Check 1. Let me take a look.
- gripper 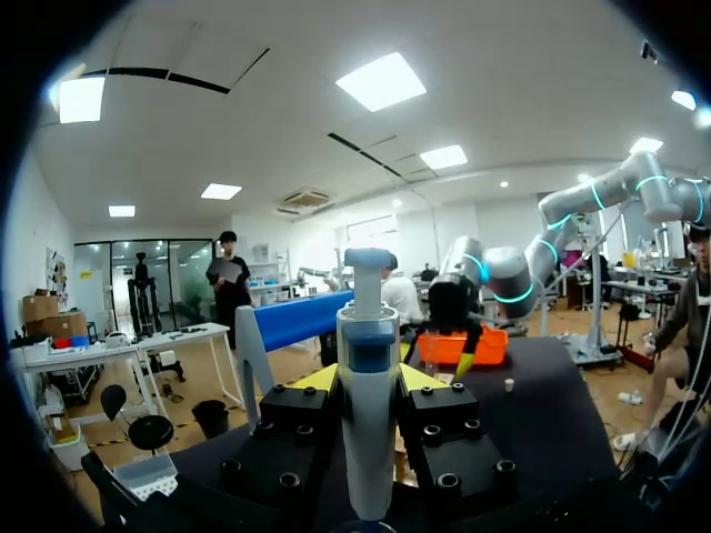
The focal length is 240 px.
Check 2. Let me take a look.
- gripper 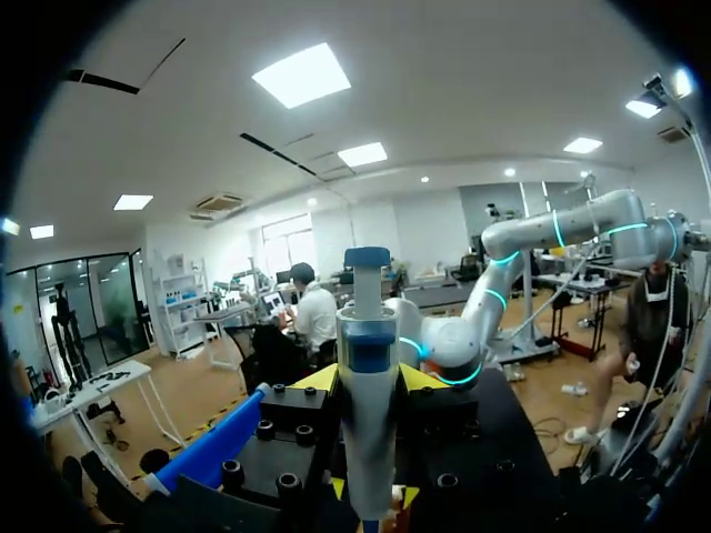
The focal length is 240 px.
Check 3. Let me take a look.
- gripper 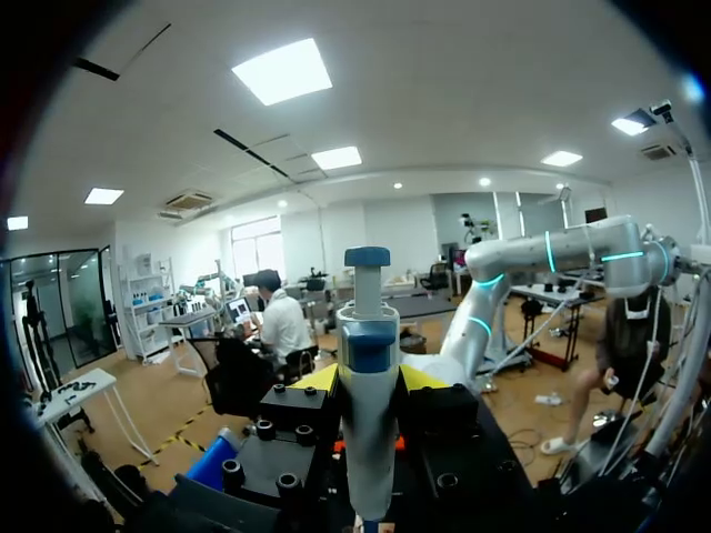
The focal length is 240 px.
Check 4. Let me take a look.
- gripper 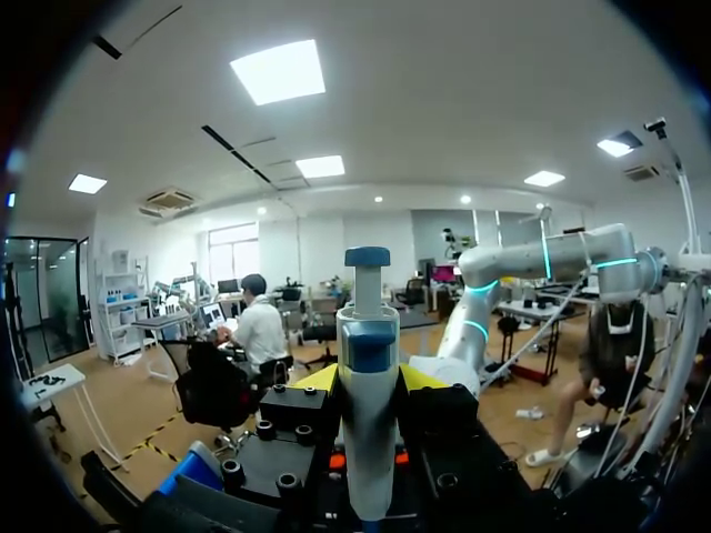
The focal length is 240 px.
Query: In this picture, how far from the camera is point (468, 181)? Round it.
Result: 3.7 metres
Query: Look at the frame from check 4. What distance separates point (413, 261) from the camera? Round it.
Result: 5.3 metres
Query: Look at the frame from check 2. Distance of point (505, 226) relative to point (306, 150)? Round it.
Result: 2.7 metres
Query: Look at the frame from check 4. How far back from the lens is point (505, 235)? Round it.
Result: 5.4 metres
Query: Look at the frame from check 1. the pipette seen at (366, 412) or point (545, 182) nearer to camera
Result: the pipette seen at (366, 412)
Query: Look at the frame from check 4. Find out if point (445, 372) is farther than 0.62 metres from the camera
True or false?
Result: false
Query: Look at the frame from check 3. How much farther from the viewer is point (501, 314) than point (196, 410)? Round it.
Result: 0.7 metres
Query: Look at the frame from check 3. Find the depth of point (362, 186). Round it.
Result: 4.1 metres
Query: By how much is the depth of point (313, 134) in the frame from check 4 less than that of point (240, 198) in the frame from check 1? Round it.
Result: 1.6 metres
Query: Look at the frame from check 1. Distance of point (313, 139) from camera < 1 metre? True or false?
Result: false
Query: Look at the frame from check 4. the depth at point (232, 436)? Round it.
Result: 1.3 metres
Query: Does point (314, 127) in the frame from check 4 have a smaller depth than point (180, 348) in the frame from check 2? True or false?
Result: true
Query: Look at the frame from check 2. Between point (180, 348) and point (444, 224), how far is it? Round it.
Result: 6.1 metres
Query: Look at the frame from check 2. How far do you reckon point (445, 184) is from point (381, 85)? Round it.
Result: 3.6 metres
